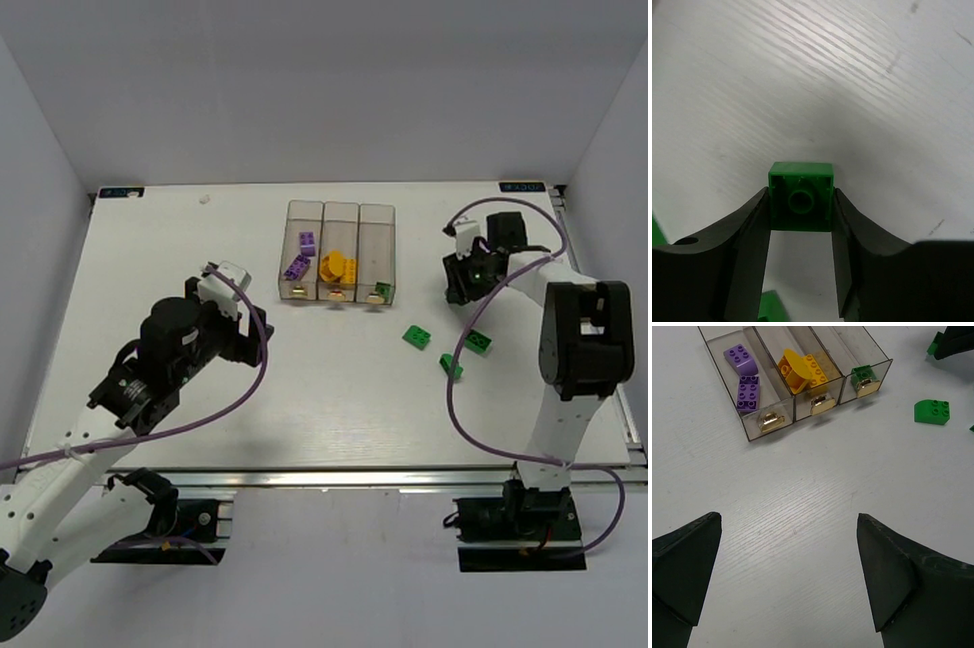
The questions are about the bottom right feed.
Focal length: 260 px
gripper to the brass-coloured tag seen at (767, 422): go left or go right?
left
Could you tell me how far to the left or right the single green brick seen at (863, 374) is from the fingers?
9.9 cm to the right
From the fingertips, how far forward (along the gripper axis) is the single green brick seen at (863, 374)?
29.0 cm
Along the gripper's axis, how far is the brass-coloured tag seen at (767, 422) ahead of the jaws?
22.9 cm
